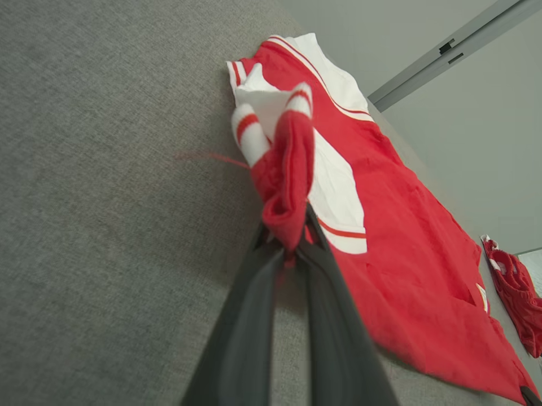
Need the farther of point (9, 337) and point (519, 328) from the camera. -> point (519, 328)
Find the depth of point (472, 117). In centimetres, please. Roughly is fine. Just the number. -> 69
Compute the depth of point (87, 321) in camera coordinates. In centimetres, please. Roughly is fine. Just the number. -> 11
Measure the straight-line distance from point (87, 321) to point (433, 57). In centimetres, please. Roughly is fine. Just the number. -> 77
